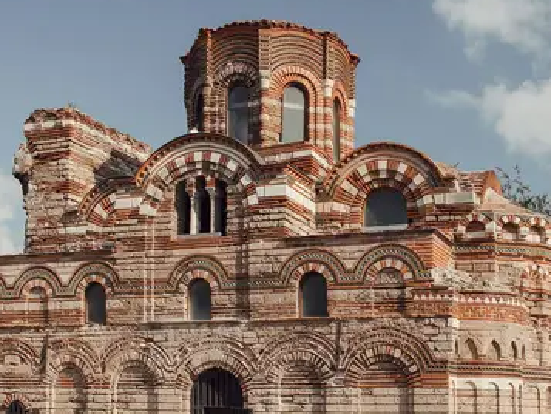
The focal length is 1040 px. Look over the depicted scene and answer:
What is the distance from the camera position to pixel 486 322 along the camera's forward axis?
19317 millimetres

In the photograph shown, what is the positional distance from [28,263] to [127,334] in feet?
9.73

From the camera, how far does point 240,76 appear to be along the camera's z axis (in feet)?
79.5

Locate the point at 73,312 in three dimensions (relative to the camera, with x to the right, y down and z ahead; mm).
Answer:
(-4213, 2204, 21925)

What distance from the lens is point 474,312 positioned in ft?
63.2

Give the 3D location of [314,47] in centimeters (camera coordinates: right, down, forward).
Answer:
(91, -376, 2446)

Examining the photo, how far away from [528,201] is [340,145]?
17.3 feet

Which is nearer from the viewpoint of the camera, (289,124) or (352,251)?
(352,251)

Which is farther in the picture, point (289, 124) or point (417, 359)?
point (289, 124)

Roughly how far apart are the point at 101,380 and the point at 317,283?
4924 millimetres

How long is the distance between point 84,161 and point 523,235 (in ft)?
35.0

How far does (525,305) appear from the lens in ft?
66.2

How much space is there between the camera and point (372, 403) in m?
19.1

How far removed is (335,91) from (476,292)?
24.4 feet

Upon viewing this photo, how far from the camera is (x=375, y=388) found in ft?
62.5

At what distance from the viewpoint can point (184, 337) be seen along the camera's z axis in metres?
20.6

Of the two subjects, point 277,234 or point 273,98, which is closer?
point 277,234

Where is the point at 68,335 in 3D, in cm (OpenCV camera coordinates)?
(-428, 267, 2181)

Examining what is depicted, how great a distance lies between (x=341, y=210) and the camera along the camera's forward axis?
21.7 m

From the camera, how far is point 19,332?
73.1 feet

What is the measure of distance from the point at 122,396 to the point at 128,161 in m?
7.93
